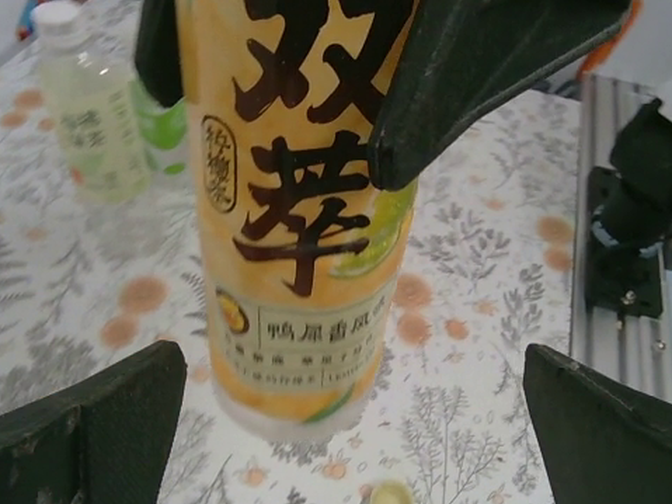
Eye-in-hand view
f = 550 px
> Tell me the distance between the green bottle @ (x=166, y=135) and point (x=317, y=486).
About 33.8 centimetres.
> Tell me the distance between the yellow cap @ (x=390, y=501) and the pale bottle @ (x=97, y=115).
About 34.4 centimetres.
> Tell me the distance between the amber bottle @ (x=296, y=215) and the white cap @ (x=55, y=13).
About 32.5 centimetres.
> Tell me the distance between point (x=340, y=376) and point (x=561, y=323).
About 38.0 centimetres.
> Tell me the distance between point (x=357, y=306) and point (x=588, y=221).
About 49.6 centimetres.
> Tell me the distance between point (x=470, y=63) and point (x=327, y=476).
About 34.8 centimetres.
